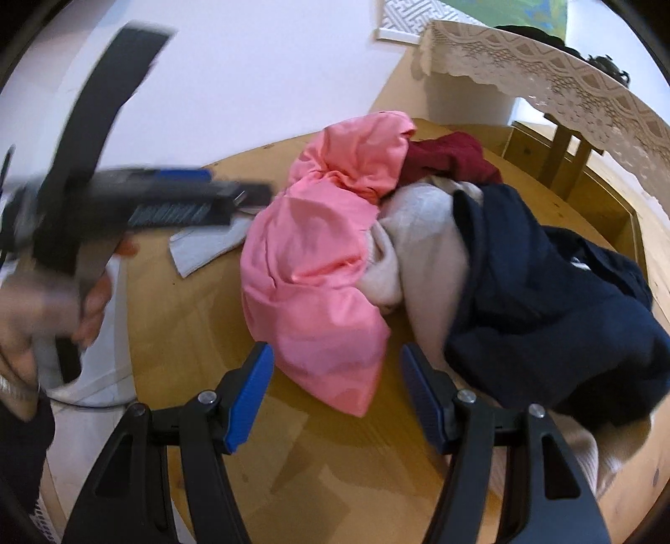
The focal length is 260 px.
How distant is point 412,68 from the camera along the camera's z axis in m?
0.45

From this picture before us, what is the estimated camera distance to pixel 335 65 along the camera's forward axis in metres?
0.38

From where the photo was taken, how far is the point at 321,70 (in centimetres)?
38.1

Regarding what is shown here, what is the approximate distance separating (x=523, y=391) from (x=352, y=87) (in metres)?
0.58

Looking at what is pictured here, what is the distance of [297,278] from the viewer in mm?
147

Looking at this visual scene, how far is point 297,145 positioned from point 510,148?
3.324 ft

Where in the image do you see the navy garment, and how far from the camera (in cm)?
[545, 301], 9.1 cm

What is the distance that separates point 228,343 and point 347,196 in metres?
0.15

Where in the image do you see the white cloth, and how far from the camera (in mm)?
(205, 247), 242 mm

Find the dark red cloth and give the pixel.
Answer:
(452, 159)

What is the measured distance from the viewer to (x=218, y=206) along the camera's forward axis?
0.10 meters

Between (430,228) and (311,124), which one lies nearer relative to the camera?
(430,228)

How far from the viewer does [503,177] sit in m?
0.35

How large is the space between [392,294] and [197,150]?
0.43m

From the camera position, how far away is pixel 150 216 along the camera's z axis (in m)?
0.08

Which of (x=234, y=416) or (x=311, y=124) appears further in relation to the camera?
(x=311, y=124)

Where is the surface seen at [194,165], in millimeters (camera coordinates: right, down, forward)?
(-263, -208, 396)

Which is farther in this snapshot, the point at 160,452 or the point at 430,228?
the point at 430,228

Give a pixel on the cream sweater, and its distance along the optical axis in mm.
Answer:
[423,247], 168 mm

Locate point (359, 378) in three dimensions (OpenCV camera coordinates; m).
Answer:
(0.014, 0.058, 0.140)

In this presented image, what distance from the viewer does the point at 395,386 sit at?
0.526ft
